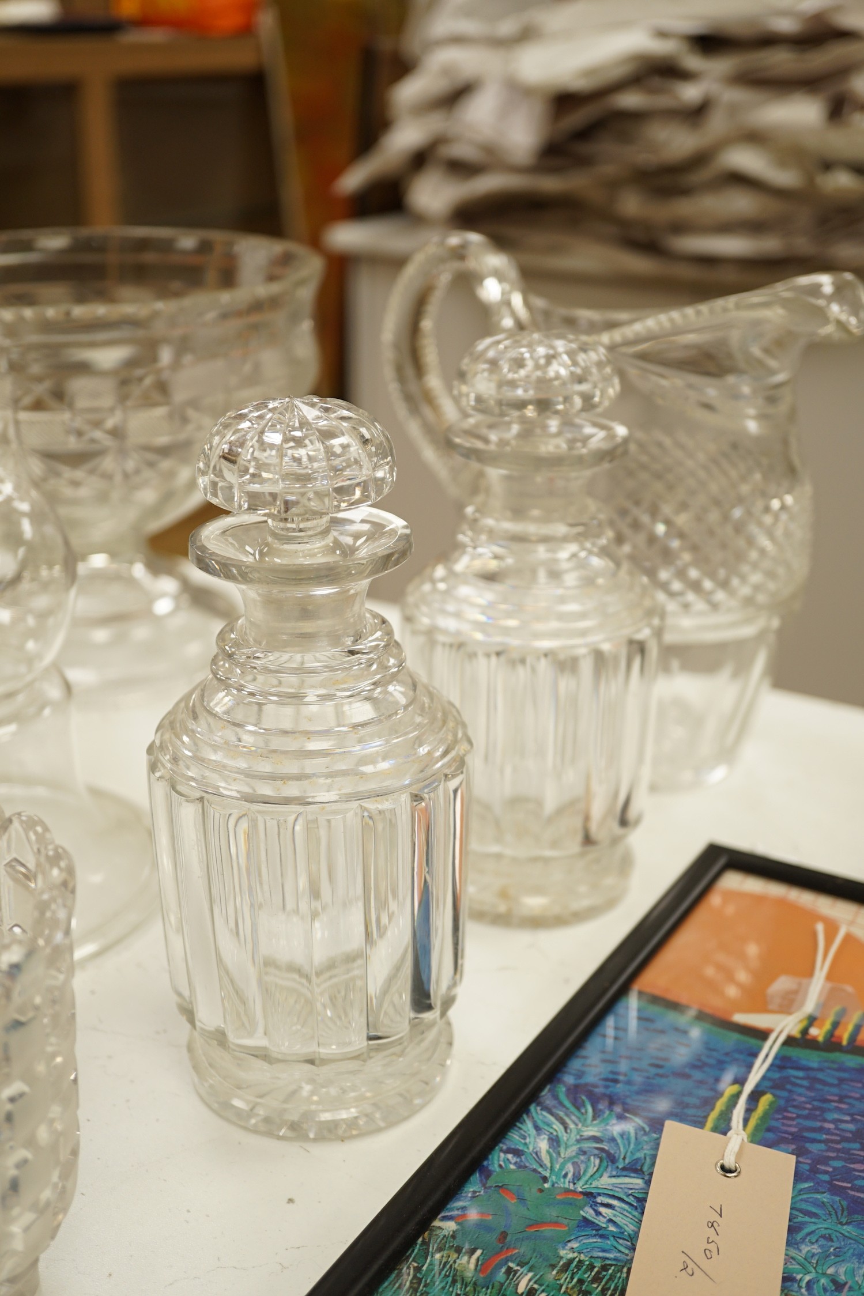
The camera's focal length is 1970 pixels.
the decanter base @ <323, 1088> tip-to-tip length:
7.2 centimeters
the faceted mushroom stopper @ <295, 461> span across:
5.2 centimeters
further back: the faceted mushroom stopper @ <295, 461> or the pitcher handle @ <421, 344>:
the pitcher handle
